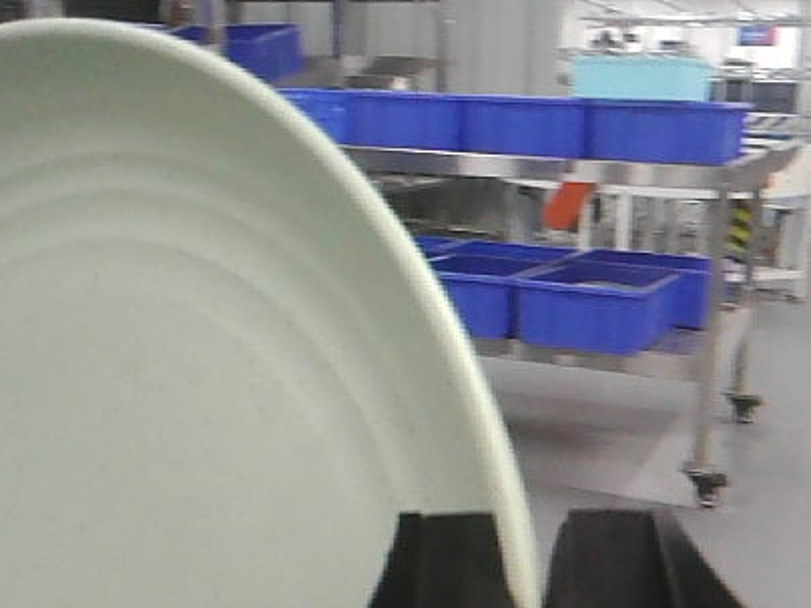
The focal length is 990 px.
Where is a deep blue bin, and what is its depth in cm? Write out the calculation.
Position in the image: (699, 133)
Edge pixels: (588, 130), (740, 134)
Apparent span = sqrt((740 - 588)^2 + (134 - 130)^2) = 152 px
Physical span ≈ 37.5 cm
Distance = focal length * physical span / apparent span = 990 * 37.5 / 152 = 244.2 cm
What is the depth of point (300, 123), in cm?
15.4
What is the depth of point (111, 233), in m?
0.182
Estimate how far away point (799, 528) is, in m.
2.352
